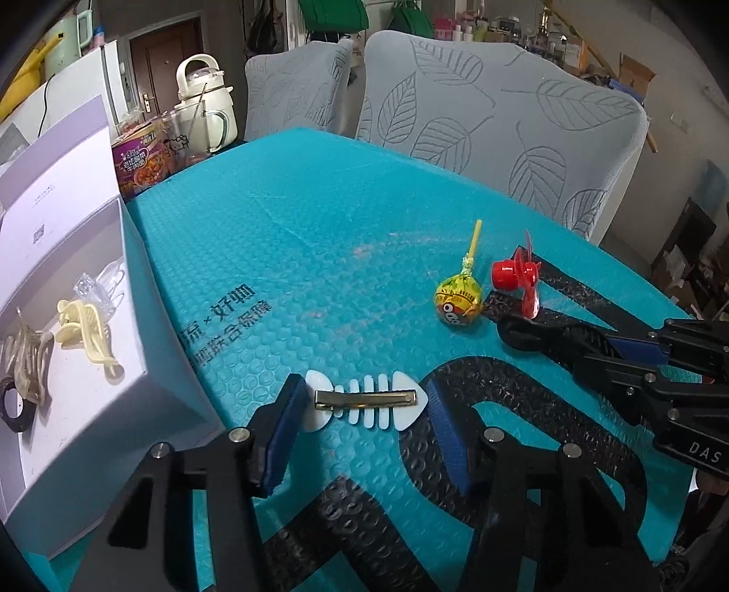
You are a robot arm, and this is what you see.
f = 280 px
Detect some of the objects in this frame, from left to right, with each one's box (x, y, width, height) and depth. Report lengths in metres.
- gray fabric covered chair: [244, 38, 109, 103], 0.511 m
- white fishbone hair clip: [303, 370, 125, 62], 0.116 m
- yellow wrapped lollipop: [434, 219, 49, 106], 0.135 m
- red toy fan: [492, 231, 49, 88], 0.152 m

